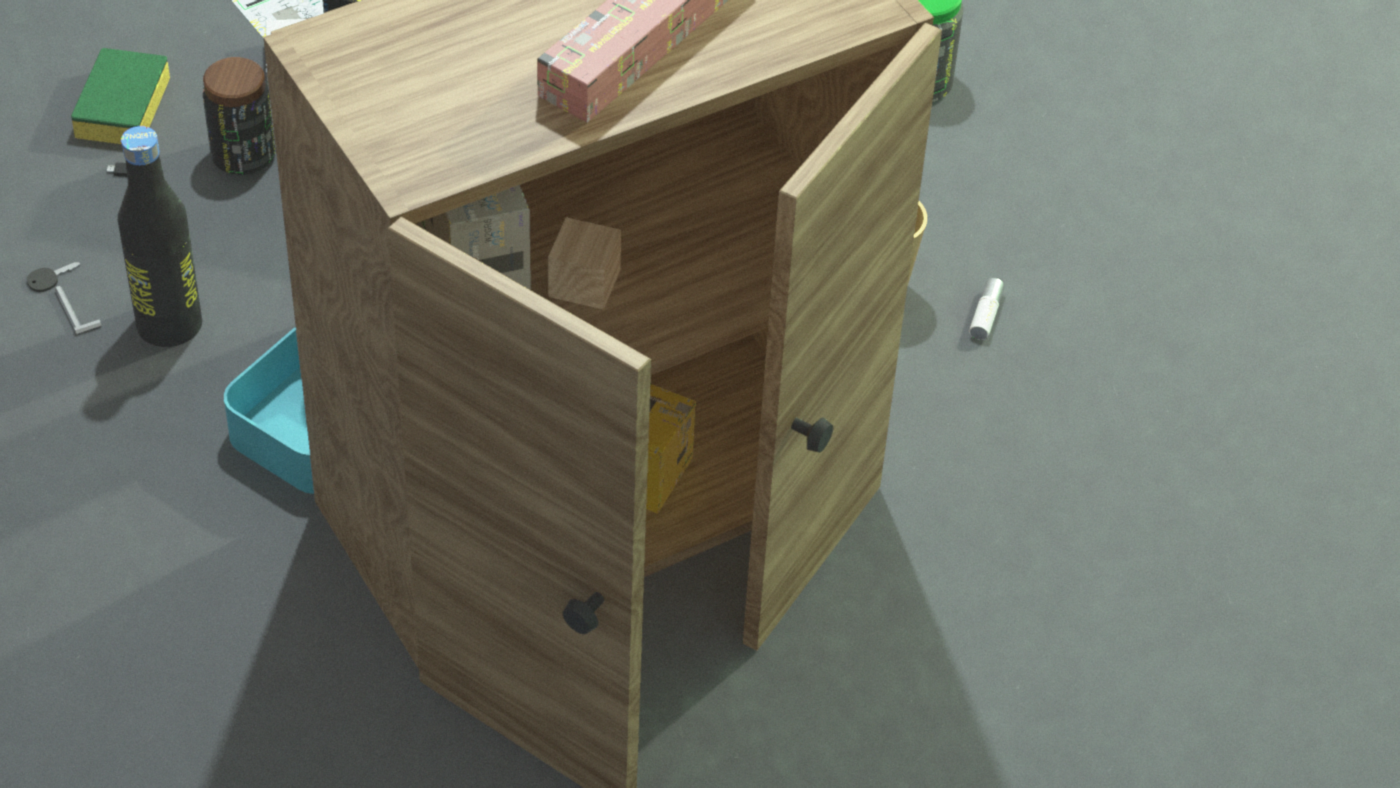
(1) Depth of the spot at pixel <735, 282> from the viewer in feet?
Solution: 7.1 ft
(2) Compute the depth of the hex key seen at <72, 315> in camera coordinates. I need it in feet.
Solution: 8.2 ft
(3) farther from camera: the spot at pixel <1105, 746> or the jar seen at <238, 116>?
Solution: The jar seen at <238, 116>
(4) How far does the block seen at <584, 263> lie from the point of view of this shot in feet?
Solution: 7.0 ft
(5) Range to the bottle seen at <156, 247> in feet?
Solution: 7.8 ft
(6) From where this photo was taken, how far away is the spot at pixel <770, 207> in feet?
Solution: 7.3 ft
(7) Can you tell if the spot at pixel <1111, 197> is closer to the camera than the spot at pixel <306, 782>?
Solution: No
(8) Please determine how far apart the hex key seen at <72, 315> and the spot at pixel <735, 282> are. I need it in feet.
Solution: 2.2 ft
